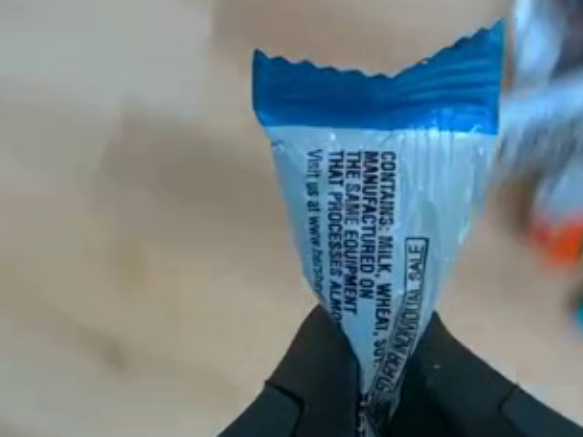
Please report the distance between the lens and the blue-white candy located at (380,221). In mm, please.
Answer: ~79 mm
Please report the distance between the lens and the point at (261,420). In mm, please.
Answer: ~67 mm
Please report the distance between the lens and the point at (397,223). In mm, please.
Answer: ~79 mm
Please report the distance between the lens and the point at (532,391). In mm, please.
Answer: ~247 mm
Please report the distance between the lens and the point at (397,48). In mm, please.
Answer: ~224 mm
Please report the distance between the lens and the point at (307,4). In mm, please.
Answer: ~222 mm
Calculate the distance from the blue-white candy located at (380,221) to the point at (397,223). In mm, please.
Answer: ~2 mm
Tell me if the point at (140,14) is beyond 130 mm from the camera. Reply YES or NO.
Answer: YES
